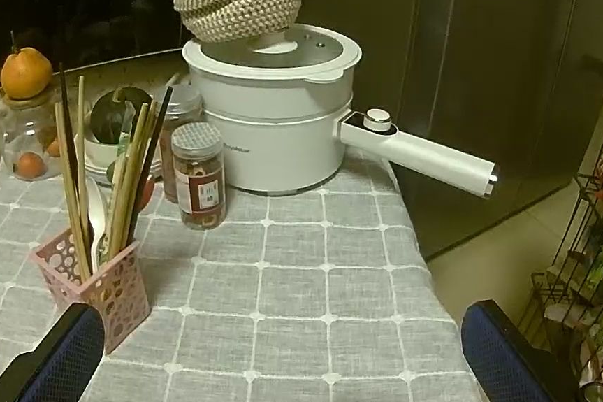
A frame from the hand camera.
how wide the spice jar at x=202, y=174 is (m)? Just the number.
0.057
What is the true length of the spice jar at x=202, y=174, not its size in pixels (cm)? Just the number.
12.7
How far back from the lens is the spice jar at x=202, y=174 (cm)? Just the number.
46.9
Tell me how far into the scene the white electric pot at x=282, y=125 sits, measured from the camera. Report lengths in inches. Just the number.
19.6
